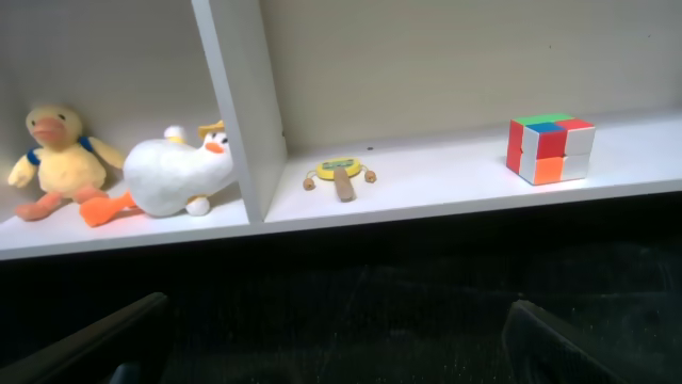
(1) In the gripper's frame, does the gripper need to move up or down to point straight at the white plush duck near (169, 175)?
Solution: Down
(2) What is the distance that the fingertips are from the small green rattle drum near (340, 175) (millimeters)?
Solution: ~287 mm
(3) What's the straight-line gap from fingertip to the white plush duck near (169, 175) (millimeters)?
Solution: ~278 mm
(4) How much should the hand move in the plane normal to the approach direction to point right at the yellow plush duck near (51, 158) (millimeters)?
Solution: Left by 327 mm, then down by 73 mm
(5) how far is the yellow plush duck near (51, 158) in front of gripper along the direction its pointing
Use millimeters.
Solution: ~281 mm
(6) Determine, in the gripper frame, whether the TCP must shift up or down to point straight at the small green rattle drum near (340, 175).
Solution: Down
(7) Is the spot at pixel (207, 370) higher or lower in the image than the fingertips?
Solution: Lower
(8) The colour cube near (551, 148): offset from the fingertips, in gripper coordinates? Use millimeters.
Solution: Right by 193 mm, then down by 41 mm, then forward by 236 mm
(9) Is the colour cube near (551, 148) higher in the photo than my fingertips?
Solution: Yes
